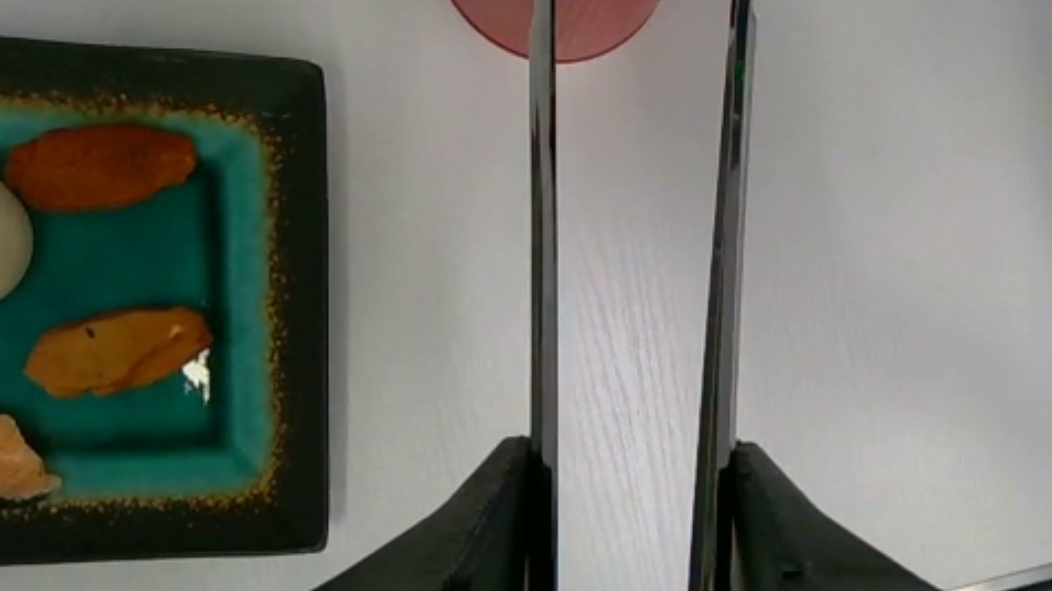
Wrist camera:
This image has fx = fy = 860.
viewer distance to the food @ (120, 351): 33.9 centimetres.
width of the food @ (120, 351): 3.1 centimetres.
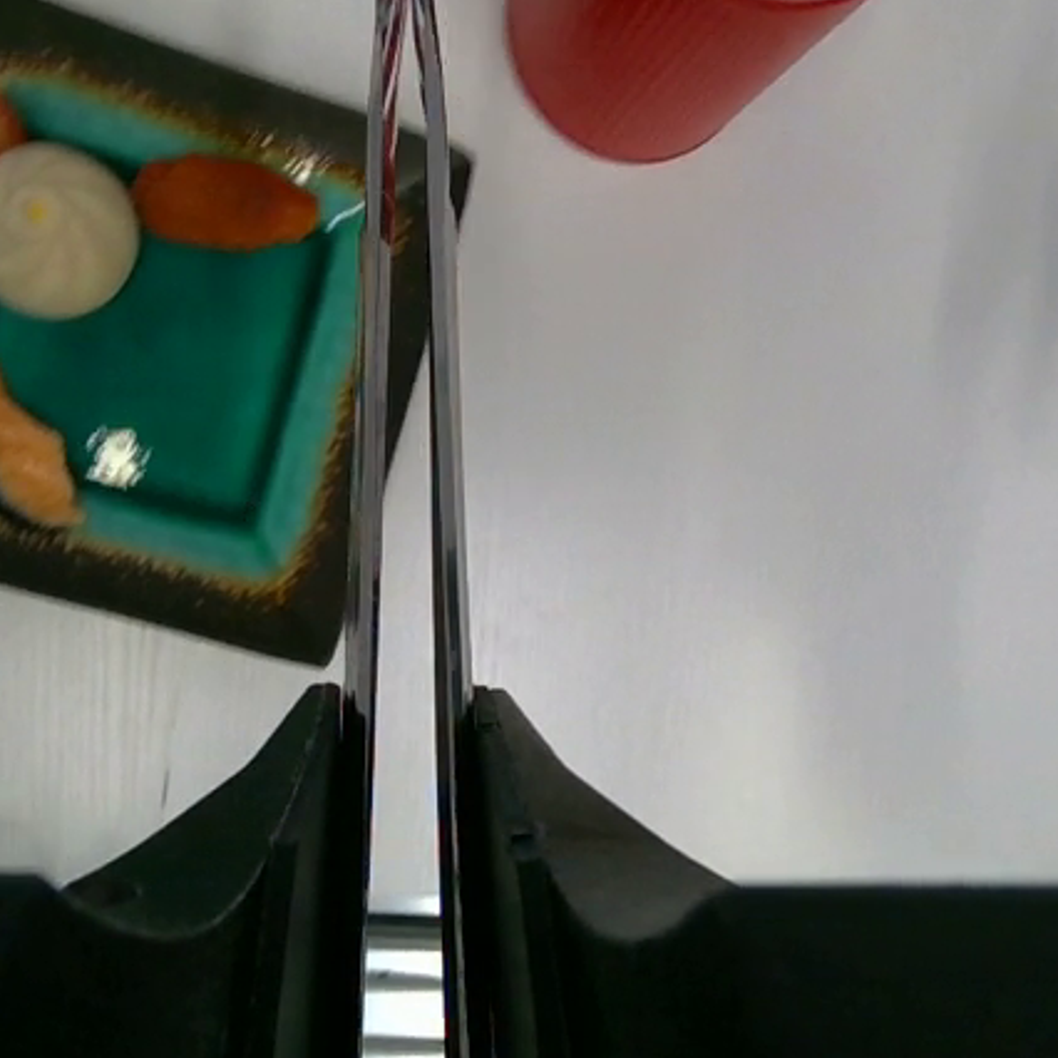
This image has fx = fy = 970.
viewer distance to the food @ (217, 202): 35.1 centimetres.
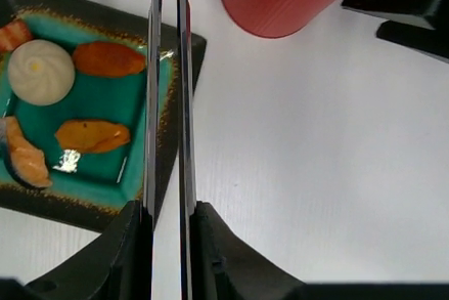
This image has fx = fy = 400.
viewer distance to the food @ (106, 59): 36.9 centimetres.
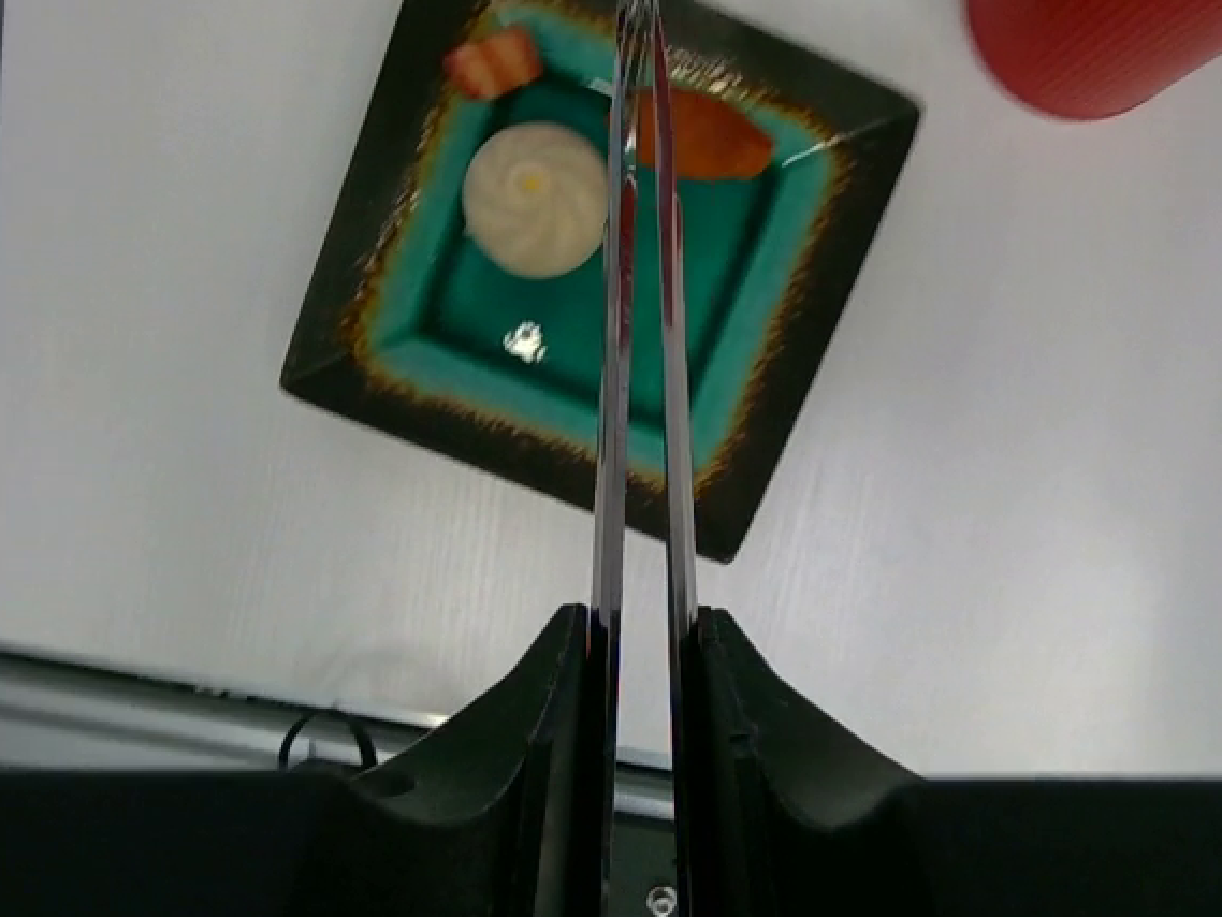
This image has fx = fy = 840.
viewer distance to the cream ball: 31.6 centimetres.
